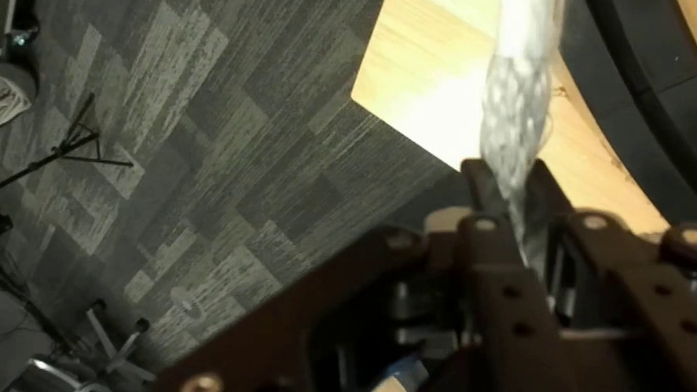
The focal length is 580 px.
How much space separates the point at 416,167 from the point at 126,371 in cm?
270.1

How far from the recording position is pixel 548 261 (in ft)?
0.468

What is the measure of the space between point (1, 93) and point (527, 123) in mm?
2734

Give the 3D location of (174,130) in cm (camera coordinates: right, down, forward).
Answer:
(-64.9, -25.0, 225.0)

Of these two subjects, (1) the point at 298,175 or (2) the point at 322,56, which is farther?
(1) the point at 298,175

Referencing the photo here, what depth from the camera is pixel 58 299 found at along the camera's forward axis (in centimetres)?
389.8

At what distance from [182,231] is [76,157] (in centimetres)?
60.2

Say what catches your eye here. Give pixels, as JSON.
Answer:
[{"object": "rope", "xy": [519, 95]}]

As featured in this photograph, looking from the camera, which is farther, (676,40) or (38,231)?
(38,231)

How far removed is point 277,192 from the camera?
2.104 m

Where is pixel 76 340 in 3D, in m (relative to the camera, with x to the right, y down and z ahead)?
(-1.778, 0.952, 4.064)

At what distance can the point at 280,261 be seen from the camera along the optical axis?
2.332m

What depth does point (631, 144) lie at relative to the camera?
319 mm

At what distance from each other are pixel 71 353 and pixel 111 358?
69.2cm

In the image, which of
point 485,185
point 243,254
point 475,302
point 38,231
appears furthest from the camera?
point 38,231

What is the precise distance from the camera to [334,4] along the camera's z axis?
1536mm

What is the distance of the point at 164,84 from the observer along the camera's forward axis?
2.138 meters

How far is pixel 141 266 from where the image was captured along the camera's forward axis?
3.027m
